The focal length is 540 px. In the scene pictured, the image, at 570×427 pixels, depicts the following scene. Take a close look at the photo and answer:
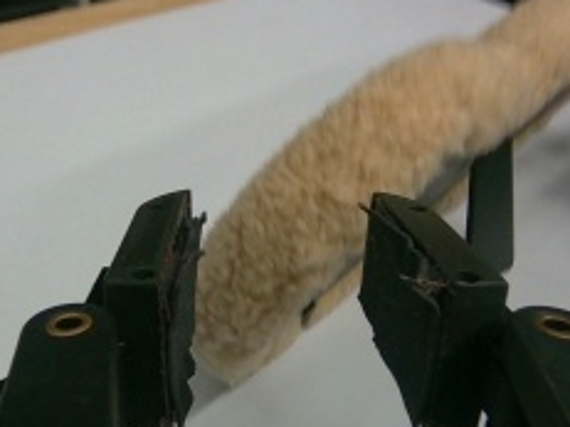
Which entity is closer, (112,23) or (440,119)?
(440,119)

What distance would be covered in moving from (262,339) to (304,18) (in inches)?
16.53

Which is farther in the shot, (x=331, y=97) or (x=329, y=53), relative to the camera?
(x=329, y=53)

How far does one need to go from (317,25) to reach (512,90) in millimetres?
368

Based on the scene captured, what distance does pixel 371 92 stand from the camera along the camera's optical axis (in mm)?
137

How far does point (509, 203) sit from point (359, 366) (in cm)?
10.7

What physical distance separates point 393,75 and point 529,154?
26.6 centimetres

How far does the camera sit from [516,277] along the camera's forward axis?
276 mm

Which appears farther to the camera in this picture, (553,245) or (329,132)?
(553,245)

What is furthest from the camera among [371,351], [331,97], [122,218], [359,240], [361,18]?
[361,18]

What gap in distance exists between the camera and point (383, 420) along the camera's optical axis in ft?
0.663

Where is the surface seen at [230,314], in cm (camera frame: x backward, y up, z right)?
(-13.7, -2.6, -1.4)

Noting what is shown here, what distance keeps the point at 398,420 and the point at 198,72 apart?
11.04 inches

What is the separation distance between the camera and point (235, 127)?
13.42 inches

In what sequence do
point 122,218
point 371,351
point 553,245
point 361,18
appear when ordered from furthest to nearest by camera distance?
1. point 361,18
2. point 553,245
3. point 122,218
4. point 371,351

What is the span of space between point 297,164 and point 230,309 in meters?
0.041

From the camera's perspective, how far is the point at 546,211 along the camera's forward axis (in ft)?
1.063

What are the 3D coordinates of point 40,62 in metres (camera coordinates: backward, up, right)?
(-0.367, 0.108, -0.174)

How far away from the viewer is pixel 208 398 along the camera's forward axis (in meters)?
0.196

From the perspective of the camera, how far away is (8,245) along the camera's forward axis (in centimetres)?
23.5

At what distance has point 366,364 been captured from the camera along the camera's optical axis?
8.68 inches

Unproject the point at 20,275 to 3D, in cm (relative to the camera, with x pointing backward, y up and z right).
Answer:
(-22.3, -2.7, -11.5)

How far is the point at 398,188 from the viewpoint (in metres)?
0.128
